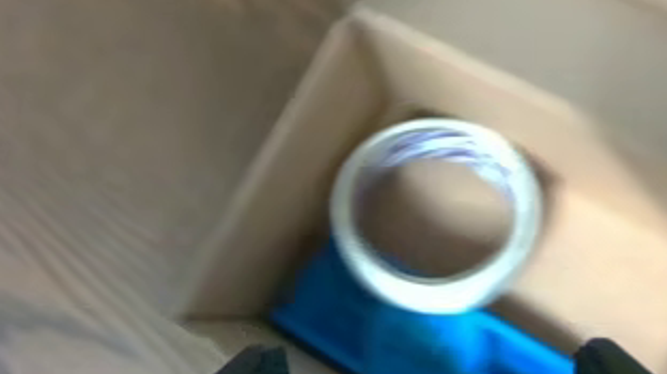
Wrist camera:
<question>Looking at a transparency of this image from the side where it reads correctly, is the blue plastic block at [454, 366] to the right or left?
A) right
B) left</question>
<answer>A)</answer>
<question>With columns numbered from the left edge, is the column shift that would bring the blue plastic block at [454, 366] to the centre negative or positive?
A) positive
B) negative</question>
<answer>B)</answer>
